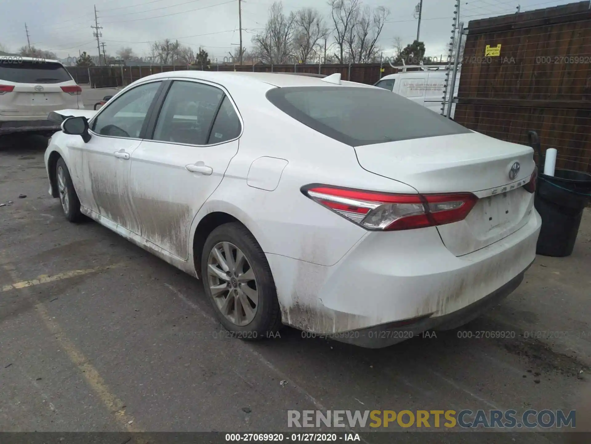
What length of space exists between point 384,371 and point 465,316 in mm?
631

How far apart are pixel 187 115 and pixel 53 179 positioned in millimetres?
2901

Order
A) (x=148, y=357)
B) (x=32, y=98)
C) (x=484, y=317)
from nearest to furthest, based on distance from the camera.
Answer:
(x=148, y=357) < (x=484, y=317) < (x=32, y=98)

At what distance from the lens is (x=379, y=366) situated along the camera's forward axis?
2713 mm

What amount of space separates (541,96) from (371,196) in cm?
592

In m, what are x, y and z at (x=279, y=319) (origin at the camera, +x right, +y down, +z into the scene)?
(-0.10, 0.59, 2.69)

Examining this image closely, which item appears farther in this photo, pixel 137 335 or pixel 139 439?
pixel 137 335

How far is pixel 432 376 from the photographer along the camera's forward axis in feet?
8.64

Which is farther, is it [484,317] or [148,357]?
[484,317]

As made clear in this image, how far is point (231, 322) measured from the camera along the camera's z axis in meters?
2.92

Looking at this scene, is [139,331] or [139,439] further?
[139,331]

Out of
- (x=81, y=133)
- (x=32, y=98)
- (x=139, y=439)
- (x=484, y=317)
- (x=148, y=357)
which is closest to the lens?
(x=139, y=439)

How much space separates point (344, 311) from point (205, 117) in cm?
175

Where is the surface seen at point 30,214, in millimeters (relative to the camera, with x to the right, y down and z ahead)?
(-3343, -99, 5566)

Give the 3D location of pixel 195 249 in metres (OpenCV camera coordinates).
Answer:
(-0.71, 0.19, 3.12)

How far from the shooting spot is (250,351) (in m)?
2.82

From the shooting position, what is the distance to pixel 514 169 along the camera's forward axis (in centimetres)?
250

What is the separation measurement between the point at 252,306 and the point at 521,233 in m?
1.71

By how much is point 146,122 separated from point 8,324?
1.79 meters

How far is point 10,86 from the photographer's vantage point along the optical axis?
8.79m

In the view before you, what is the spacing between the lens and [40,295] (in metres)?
3.51

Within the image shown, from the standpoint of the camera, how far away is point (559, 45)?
6309 mm

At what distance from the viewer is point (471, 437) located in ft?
7.17
